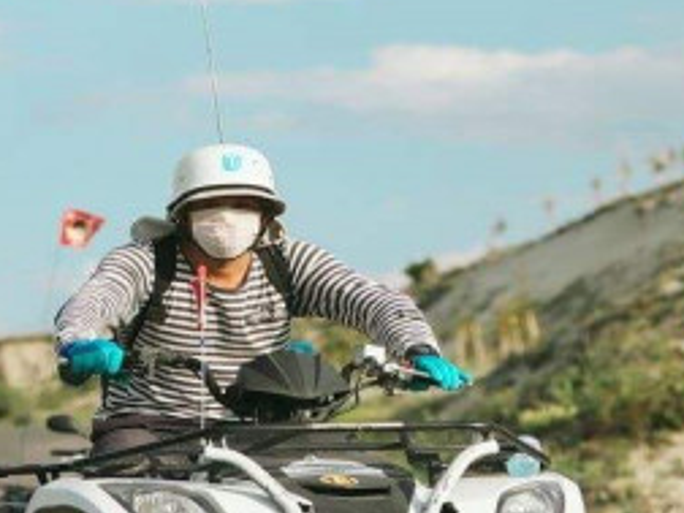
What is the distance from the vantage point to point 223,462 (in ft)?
29.2

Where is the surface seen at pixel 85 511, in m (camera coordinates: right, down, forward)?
(-0.79, 0.78, 8.71)

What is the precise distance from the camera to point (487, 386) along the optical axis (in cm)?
4725

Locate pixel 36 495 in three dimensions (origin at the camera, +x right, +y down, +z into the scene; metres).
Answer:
(-0.98, 0.77, 9.12)

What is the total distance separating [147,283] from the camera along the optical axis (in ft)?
33.1

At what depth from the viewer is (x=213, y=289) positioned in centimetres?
1018

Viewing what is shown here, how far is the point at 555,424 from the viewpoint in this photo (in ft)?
117

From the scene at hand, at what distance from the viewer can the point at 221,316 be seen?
1019 cm

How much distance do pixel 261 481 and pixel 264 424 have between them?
1.41 feet

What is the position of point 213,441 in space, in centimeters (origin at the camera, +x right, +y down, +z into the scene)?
(-41, 59, 913)

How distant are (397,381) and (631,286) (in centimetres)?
4107

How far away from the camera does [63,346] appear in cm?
931

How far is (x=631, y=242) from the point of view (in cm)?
6935

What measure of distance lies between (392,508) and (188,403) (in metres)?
1.49

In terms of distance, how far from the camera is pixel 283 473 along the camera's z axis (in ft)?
29.0
